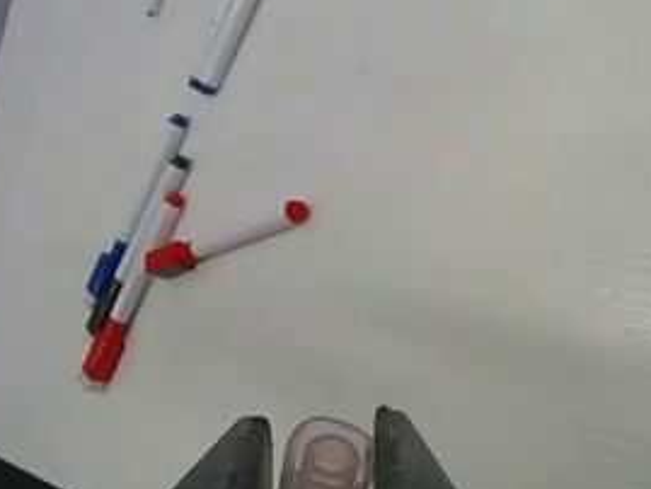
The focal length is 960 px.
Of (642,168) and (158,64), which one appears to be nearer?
(642,168)

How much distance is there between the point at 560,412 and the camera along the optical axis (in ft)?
0.932

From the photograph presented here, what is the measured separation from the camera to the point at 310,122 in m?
0.411

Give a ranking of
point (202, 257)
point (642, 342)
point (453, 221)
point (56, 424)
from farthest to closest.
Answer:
point (56, 424)
point (202, 257)
point (453, 221)
point (642, 342)

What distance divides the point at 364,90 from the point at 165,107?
15.4 cm

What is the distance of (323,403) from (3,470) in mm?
223

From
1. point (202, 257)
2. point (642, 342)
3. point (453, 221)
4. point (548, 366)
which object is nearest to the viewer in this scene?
point (642, 342)

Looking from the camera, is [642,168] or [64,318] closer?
[642,168]

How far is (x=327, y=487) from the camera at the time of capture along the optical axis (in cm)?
13.8

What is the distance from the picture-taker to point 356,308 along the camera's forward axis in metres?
0.363

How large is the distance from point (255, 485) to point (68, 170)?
48.8 centimetres

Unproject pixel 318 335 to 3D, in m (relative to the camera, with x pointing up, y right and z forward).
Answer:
(-0.036, -0.003, 0.376)

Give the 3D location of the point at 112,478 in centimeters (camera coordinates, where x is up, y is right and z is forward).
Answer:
(-11.5, -10.5, 46.6)

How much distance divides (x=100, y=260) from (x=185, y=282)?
0.066 metres

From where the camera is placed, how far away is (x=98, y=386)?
0.496m

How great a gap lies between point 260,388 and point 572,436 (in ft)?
0.505

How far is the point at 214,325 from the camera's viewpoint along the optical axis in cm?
43.1

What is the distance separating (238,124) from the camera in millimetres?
452

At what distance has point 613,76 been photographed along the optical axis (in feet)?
0.979

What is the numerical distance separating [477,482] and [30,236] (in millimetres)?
382

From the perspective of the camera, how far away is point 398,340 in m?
0.342

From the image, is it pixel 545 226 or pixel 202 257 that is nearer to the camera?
pixel 545 226

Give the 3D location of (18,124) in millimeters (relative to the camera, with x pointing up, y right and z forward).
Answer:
(79, -204, 649)
